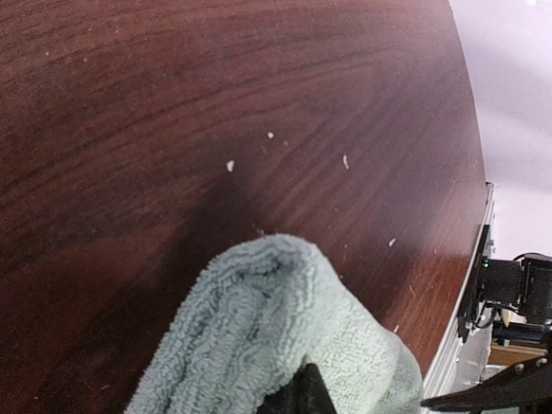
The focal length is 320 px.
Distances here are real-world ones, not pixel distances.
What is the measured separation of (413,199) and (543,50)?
403 mm

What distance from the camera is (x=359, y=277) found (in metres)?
0.160

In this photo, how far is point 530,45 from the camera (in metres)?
0.332

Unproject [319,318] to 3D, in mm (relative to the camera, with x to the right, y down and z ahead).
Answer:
(11, 29, 79)

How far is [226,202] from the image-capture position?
10.1 centimetres

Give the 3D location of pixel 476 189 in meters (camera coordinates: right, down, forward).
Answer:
(0.285, -0.025, 0.392)

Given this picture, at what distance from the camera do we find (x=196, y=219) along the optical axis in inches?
3.69

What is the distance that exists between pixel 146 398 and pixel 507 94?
0.580m

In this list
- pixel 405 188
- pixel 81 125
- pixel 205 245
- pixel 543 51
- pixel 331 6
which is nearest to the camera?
pixel 81 125

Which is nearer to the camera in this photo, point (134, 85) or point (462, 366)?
point (134, 85)

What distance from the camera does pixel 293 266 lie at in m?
0.081

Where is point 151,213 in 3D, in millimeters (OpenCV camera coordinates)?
(-34, 2, 83)

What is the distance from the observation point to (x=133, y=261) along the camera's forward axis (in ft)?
0.261

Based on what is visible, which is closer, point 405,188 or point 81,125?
point 81,125

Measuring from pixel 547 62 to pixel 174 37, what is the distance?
53.8 cm

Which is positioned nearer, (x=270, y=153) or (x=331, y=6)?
(x=270, y=153)

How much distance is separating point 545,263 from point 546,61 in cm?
31.0

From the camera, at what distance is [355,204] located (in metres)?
0.154

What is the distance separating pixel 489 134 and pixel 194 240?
56.3 cm

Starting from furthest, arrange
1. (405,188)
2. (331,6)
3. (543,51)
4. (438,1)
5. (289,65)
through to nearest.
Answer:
1. (543,51)
2. (438,1)
3. (405,188)
4. (331,6)
5. (289,65)

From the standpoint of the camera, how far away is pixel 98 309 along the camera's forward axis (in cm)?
7.2

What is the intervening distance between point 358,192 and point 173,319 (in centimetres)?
10.8

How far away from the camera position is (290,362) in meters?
0.070
